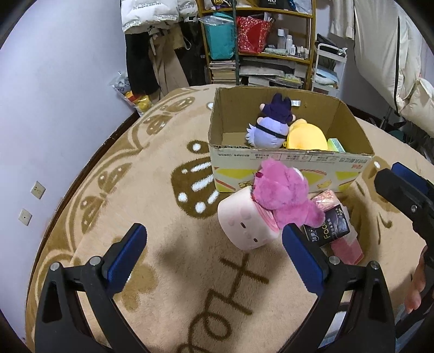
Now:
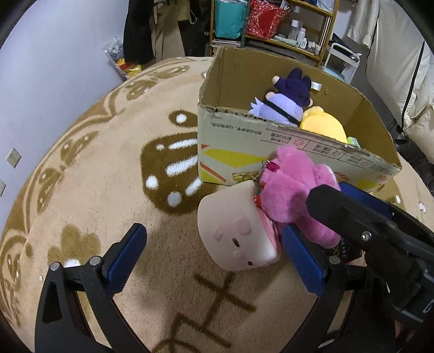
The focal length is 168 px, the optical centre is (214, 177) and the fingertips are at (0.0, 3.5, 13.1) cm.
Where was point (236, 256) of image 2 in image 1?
[245, 235]
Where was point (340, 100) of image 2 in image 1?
[320, 108]
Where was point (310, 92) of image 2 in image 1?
[291, 110]
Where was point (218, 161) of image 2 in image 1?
[227, 176]
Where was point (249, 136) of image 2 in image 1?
[242, 158]
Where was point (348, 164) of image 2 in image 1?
[319, 162]
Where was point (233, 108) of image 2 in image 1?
[232, 138]
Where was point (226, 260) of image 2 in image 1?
[240, 241]
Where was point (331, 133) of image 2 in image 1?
[312, 140]
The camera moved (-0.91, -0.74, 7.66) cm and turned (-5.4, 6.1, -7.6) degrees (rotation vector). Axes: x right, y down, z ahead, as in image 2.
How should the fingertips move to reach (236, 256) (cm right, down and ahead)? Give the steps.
Same point in image 1: (245, 235)
Lens distortion: small
Without the rotation = (245, 235) rotated by (5.4, -6.1, 7.6) degrees = (220, 220)
Parallax in y = 220 - 256 = -36 px
Pixels from centre = 220 - 177 = 43 px
Depth = (focal length * move down - pixels from centre * move ahead) / parallax = (168 * (-0.74) - 43 * 7.66) / (-36) = (-124.32 - 329.38) / (-36) = -453.7 / (-36) = 12.6 cm
Right of the camera ~ 1.8 cm
Down from the camera ~ 6.5 cm
Offset = (right, down, depth) - fingertips = (1.8, 6.5, 12.6) - (0.0, 3.5, 13.1) = (1.8, 3.0, -0.5) cm
Between the fingers? no
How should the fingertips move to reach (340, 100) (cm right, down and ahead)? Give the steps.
Same point in image 1: (320, 108)
Lens distortion: too large to triangulate
Estimated depth ~ 19.2 cm
Right of the camera ~ 20.4 cm
Down from the camera ~ -12.4 cm
Offset = (right, down, depth) - fingertips = (20.4, -12.4, 19.2) - (0.0, 3.5, 13.1) = (20.4, -15.9, 6.1) cm
Between the fingers? no
